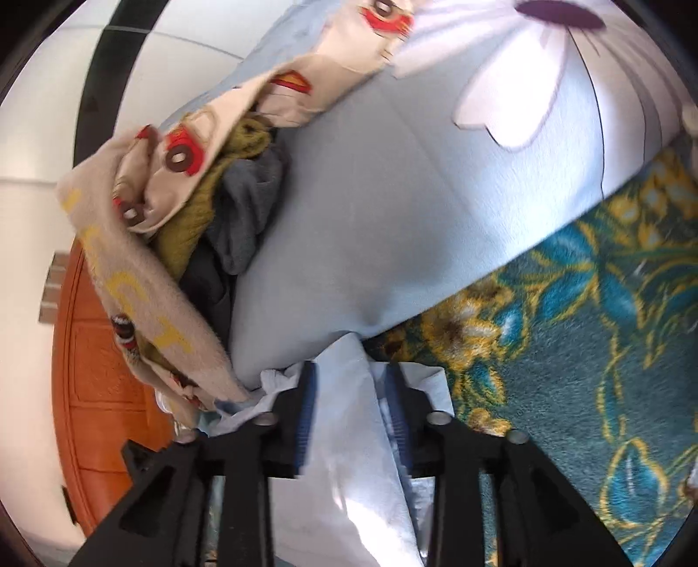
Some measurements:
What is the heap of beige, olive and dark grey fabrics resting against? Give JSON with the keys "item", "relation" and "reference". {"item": "heap of beige, olive and dark grey fabrics", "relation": "next to and partly on", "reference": "large pale blue padded item"}
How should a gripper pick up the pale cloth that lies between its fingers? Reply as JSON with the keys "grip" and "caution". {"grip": "pinch a raised fold of the fabric between the two fingers and lift slowly", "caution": "the cloth is soft and loose, so avoid dragging it or snagging it on nearby fabric"}
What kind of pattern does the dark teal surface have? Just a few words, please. Yellow-outlined flowers and leaves
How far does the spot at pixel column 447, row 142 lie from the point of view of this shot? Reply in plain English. Roughly 3.6 inches from the viewpoint.
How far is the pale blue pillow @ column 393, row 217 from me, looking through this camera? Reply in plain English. The pale blue pillow @ column 393, row 217 sits about 4.7 inches away.
